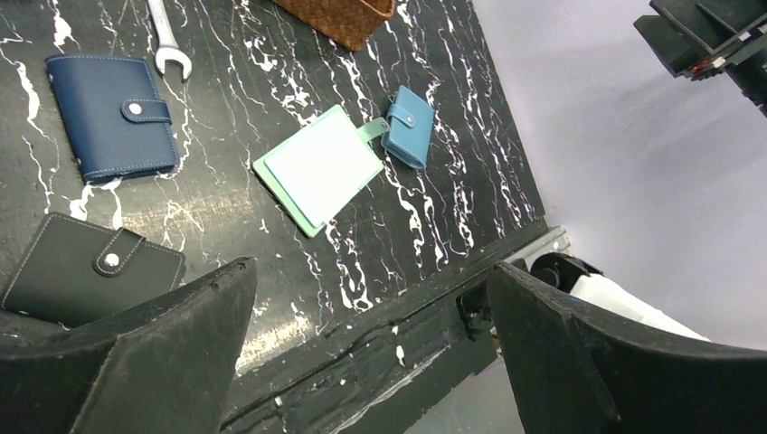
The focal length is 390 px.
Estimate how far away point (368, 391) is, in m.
0.457
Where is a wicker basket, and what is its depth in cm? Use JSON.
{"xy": [347, 18], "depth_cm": 49.8}
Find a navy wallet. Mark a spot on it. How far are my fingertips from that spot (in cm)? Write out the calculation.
Where the fingertips would meet: at (370, 267), depth ~ 14.9 cm
Navy wallet: at (116, 113), depth ~ 33.2 cm
Forward = object depth - fingertip depth = 33.2 - 14.9 = 18.3 cm
Right of the fingertips ~ -22.1 cm
Down from the fingertips ~ -11.0 cm
Total distance = sqrt(forward**2 + right**2 + down**2) = sqrt(18.3**2 + (-22.1)**2 + (-11.0)**2) = 30.7 cm
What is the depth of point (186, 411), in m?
0.096
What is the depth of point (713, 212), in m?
0.637
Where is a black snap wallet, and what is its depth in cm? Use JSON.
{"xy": [94, 270], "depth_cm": 30.0}
